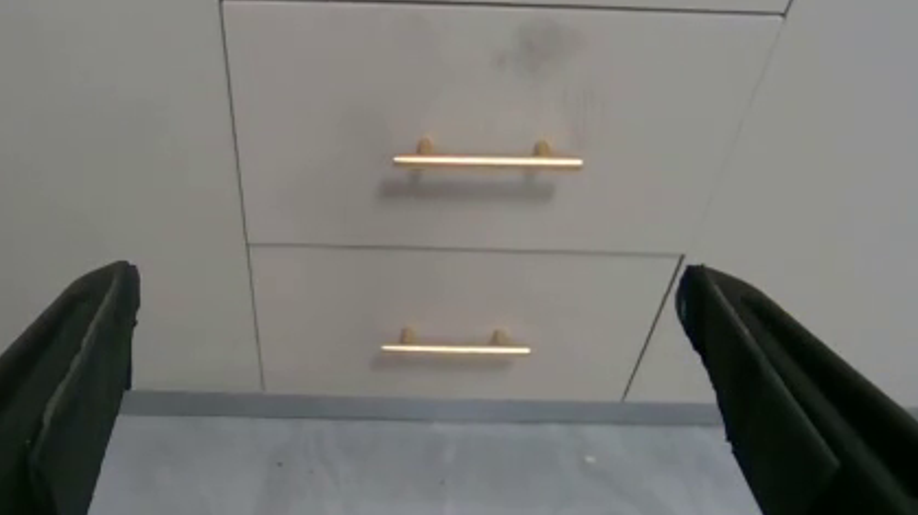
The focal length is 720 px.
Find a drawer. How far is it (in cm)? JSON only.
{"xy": [570, 303], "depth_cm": 76.3}
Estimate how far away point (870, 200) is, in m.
0.679
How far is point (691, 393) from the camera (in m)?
0.885
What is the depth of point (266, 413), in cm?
88.1
